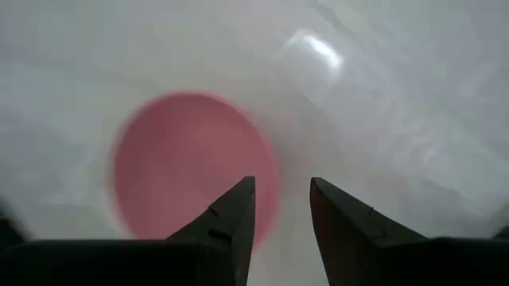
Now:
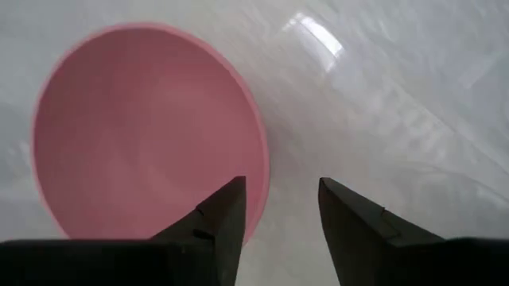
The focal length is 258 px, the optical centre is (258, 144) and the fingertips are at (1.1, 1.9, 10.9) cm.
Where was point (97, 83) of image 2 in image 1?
[157, 132]
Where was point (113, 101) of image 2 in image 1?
[166, 143]
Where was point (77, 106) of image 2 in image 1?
[142, 148]
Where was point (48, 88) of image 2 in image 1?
[126, 139]
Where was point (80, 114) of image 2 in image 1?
[144, 153]
